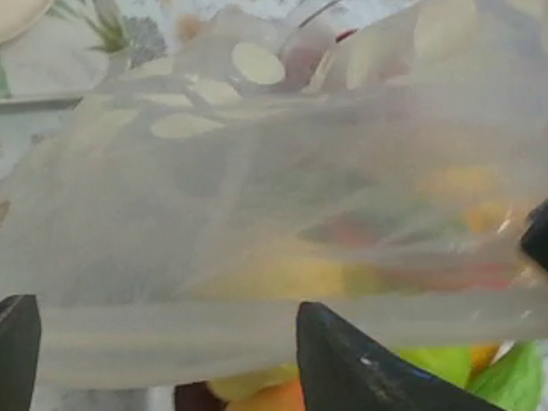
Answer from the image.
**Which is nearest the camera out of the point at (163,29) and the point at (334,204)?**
point at (334,204)

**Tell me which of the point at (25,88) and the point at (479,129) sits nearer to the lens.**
point at (479,129)

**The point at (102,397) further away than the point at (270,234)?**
Yes.

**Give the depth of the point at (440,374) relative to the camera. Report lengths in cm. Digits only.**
42.4

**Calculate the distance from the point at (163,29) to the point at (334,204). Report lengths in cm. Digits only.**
44.0

